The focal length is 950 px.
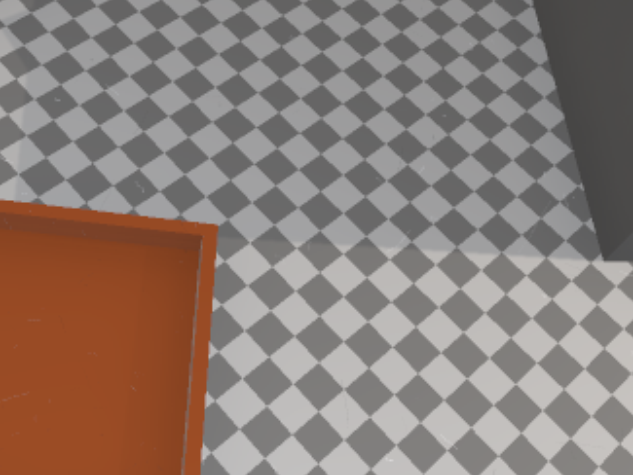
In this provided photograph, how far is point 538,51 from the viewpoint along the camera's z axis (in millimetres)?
565

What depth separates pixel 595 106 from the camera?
0.51 m

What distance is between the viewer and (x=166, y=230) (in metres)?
0.43

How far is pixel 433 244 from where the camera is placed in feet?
1.59

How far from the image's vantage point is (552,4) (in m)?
0.56

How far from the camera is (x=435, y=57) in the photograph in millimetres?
547

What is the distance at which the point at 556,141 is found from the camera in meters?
0.53
